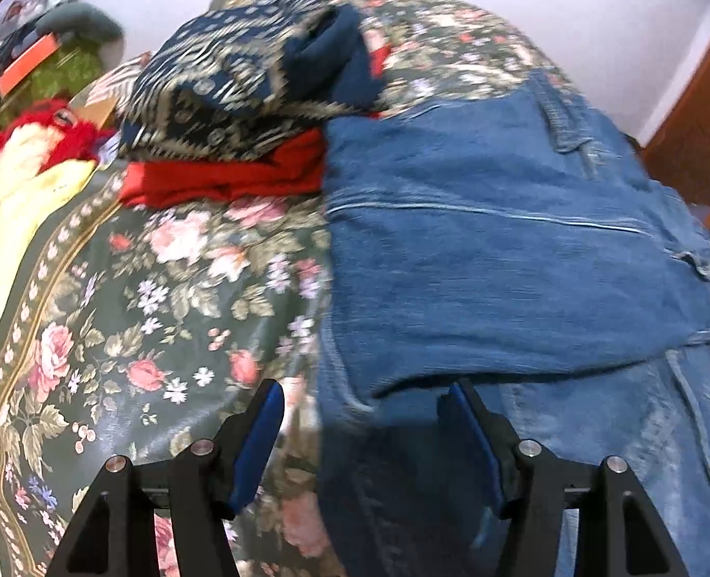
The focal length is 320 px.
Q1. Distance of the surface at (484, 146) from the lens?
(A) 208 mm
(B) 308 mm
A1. (A)

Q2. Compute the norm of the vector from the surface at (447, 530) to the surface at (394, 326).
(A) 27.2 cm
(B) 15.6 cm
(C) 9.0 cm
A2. (C)

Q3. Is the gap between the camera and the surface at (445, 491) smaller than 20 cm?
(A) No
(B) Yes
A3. (B)

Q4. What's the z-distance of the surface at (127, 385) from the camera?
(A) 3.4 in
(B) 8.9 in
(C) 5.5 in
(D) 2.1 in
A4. (C)

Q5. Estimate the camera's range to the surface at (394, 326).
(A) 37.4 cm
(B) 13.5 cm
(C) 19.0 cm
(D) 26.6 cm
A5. (B)

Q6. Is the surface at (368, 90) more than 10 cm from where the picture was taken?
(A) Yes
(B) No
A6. (A)

